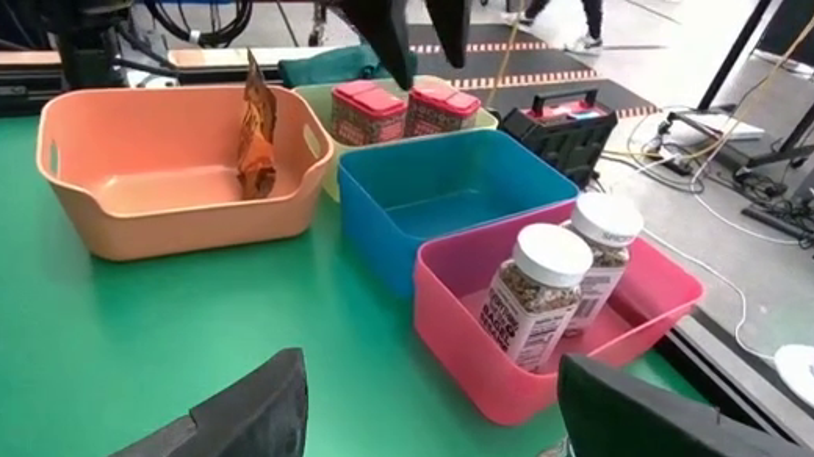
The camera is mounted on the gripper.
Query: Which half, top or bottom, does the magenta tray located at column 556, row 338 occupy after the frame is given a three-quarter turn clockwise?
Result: top
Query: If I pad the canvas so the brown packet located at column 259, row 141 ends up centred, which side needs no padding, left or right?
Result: right
